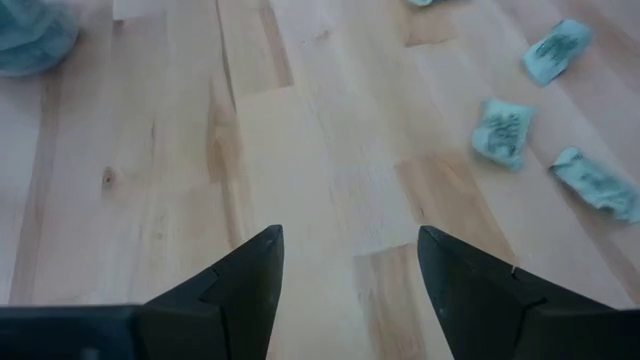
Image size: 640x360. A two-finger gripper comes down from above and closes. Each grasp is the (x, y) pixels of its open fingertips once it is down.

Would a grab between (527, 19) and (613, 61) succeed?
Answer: Yes

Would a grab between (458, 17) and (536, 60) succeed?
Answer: No

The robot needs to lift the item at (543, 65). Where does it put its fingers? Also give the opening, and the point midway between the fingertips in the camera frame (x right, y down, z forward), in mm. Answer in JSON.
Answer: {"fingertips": [[517, 28], [612, 63]], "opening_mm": 67, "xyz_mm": [176, -101, 234]}

